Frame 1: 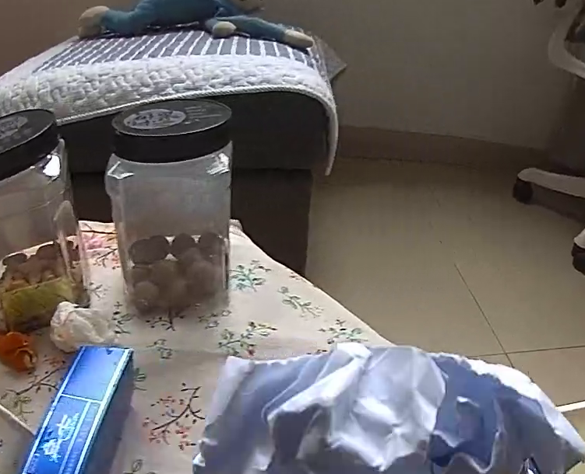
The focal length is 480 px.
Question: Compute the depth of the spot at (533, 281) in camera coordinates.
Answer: The image puts the spot at (533, 281) at a depth of 91.9 cm.

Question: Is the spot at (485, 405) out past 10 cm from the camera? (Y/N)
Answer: N

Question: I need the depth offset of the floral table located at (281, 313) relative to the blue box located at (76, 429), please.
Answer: From the camera, the floral table located at (281, 313) is more distant than the blue box located at (76, 429) by 17.7 cm.

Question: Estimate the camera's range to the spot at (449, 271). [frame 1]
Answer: Measured from the camera, the spot at (449, 271) is 92.2 cm away.

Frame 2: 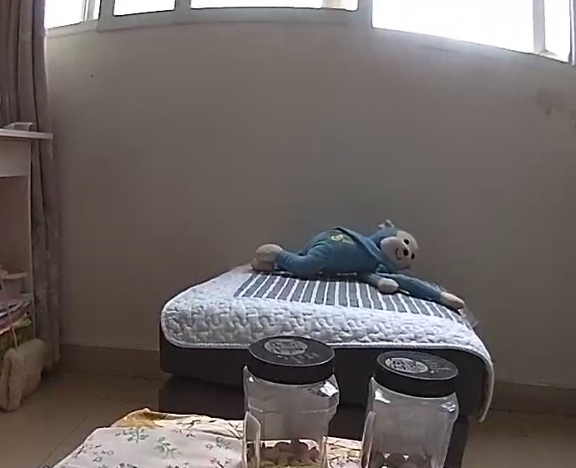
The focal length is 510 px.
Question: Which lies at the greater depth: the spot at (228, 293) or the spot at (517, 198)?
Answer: Comparing how far the spot at (228, 293) and the spot at (517, 198) are from the camera, the farther is the spot at (517, 198).

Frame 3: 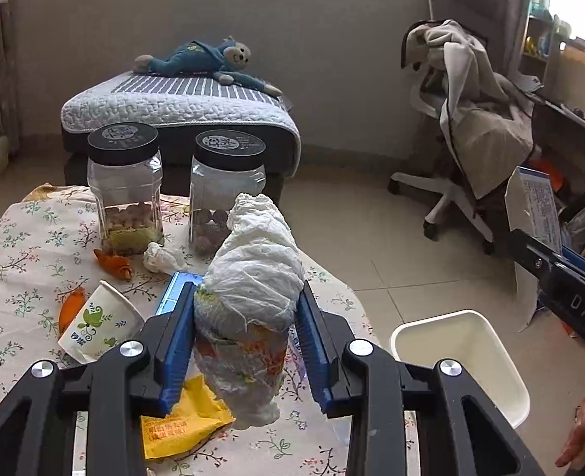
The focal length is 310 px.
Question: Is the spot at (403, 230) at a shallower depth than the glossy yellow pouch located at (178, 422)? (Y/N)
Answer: N

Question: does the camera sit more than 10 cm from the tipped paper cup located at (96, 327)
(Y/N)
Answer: Y

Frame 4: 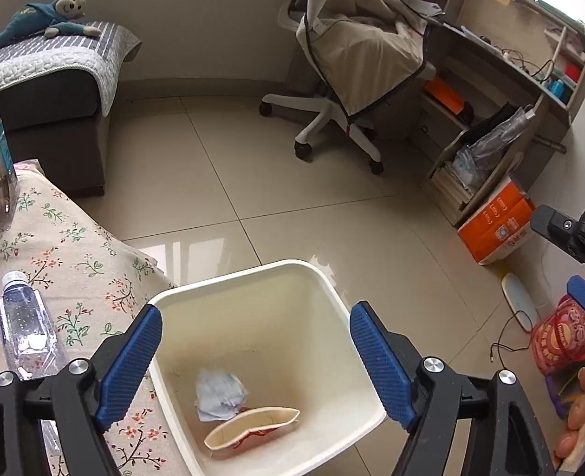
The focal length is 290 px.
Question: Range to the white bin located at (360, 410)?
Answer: The distance between the lens and the white bin located at (360, 410) is 29.1 cm.

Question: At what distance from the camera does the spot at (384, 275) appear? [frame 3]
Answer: Looking through the camera, the spot at (384, 275) is about 90.3 cm away.

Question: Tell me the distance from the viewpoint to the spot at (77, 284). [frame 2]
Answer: Judging by eye, the spot at (77, 284) is 148.7 cm from the camera.

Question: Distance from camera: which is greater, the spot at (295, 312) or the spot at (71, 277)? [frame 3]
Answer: As for the spot at (295, 312) and the spot at (71, 277), the farther away is the spot at (71, 277).

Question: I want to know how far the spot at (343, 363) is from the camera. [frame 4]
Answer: The depth of the spot at (343, 363) is 33.1 cm.

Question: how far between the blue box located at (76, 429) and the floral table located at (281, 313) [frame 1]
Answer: The distance from the blue box located at (76, 429) to the floral table located at (281, 313) is 21.5 cm.

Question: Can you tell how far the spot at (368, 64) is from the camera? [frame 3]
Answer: The scene depth at the spot at (368, 64) is 117.0 cm.

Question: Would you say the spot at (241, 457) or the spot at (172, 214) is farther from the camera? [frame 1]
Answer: Of the two, the spot at (241, 457) and the spot at (172, 214), the farther is the spot at (172, 214).

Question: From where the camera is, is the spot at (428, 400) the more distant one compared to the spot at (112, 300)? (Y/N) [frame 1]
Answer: N

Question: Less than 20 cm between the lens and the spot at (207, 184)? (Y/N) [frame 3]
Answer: N

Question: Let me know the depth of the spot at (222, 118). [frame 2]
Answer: The range from the camera to the spot at (222, 118) is 141.2 cm.

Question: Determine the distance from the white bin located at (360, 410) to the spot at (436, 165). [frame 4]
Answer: In the real scene, the white bin located at (360, 410) and the spot at (436, 165) are separated by 110.7 cm, point to point.

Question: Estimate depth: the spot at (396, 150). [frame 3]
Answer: Measured from the camera, the spot at (396, 150) is 148.3 cm away.

